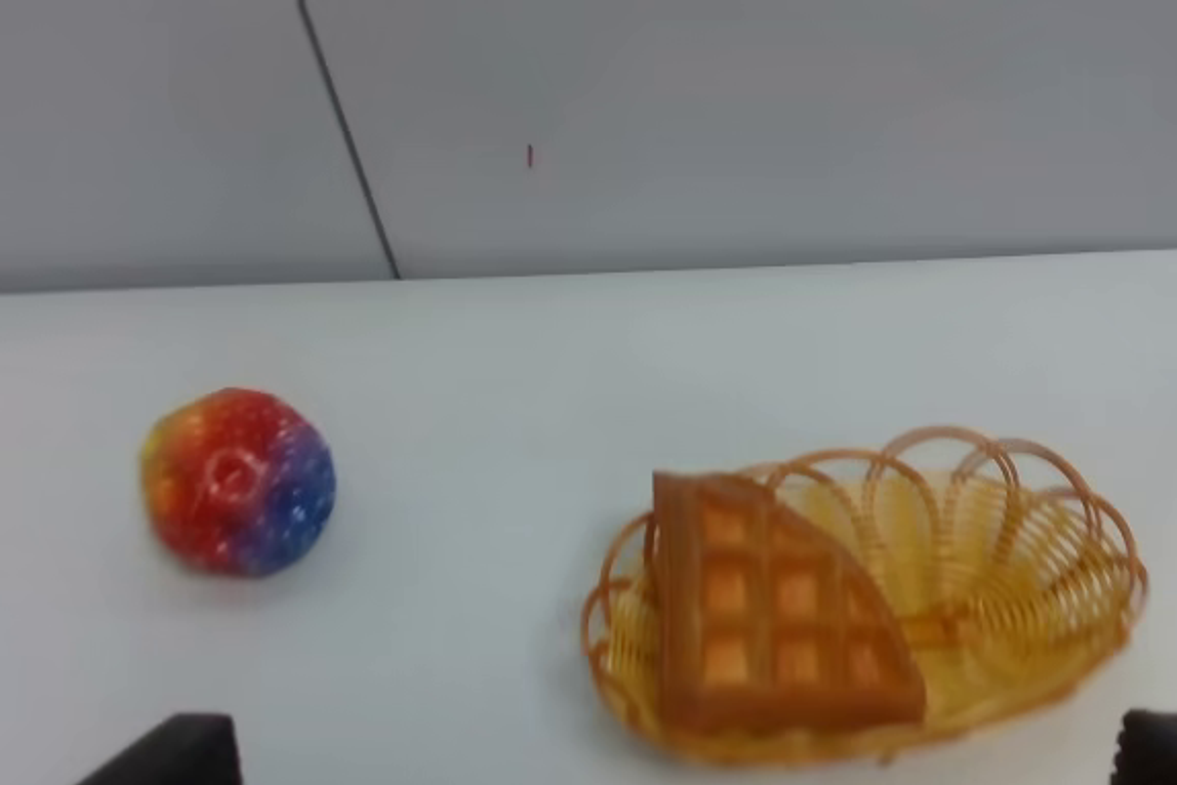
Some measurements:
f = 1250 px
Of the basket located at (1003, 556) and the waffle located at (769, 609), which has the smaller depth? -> Closer: the waffle
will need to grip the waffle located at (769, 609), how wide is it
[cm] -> Close to 6.8 cm.
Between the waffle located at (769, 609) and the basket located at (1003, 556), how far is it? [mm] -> Approximately 105 mm.
